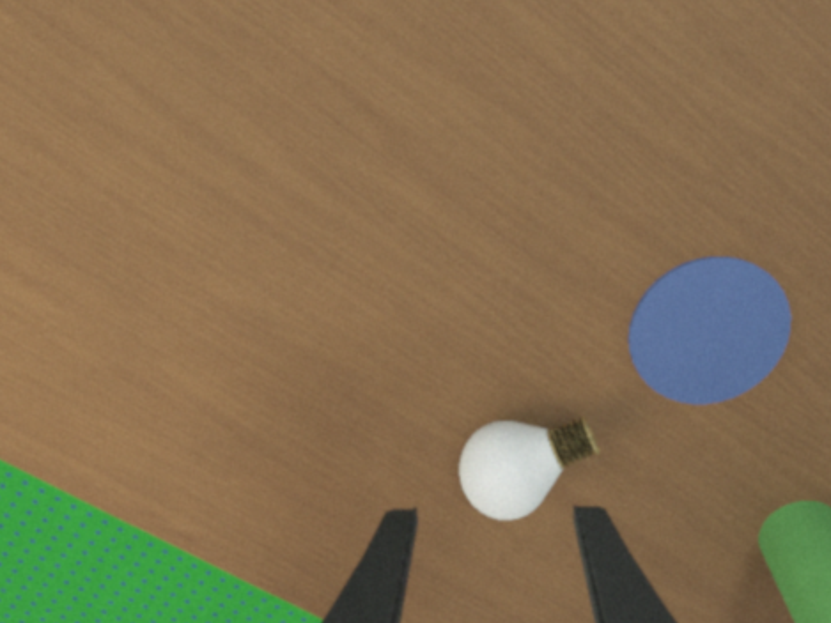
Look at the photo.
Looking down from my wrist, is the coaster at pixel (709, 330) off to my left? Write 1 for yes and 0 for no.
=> 0
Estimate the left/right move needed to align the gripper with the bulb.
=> right: 1.7 centimetres
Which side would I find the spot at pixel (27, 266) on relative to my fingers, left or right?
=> left
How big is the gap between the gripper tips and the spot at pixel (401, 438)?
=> around 25.5 centimetres
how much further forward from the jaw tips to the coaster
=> around 20.7 centimetres
